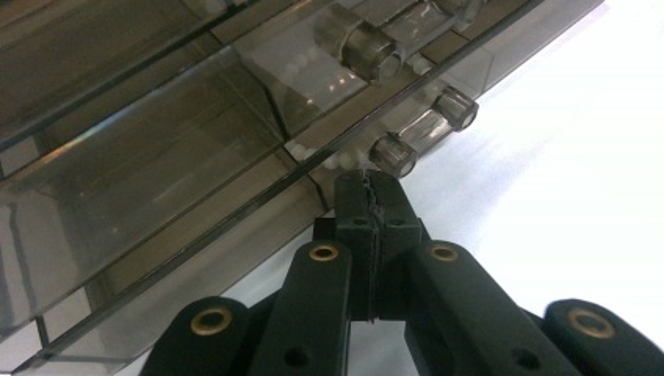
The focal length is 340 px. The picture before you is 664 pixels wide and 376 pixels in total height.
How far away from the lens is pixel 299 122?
0.082 m

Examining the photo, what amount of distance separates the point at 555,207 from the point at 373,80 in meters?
0.072

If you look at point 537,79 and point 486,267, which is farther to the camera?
point 537,79

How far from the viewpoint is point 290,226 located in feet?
0.310

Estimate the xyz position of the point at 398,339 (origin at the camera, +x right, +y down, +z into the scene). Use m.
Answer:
(0.018, 0.041, 0.091)

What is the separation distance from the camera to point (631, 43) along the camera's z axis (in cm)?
12.7

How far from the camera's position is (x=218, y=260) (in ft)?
0.280

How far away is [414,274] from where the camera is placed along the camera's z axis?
65 mm

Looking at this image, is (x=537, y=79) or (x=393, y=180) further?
(x=537, y=79)

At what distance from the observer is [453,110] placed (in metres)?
0.091

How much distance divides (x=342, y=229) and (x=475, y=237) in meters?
0.051

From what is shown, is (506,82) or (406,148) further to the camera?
(506,82)

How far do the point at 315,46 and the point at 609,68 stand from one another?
0.118 m

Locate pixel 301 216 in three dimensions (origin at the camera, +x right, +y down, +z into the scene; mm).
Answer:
(-8, 8, 95)

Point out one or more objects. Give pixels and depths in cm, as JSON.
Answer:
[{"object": "round drawer knob", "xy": [392, 157], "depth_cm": 8.9}]

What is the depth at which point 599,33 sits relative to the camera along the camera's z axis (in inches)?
5.16

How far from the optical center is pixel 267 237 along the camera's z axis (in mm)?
91

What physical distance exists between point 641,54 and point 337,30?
125 mm
